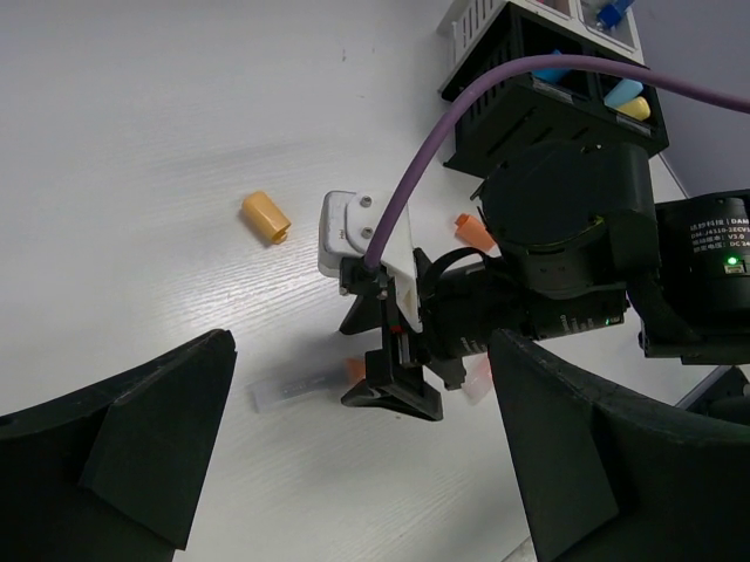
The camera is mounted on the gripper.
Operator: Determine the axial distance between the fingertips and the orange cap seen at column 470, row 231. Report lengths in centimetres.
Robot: 25.5
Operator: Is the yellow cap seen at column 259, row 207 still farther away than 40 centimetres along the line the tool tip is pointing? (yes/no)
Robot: No.
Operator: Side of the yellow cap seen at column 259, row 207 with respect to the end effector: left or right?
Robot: left
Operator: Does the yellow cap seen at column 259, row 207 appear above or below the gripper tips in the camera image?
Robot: Above.
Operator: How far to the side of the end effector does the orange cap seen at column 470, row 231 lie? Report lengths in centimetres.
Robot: right by 10.0
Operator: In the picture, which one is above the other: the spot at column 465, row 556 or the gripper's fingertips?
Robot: The gripper's fingertips.
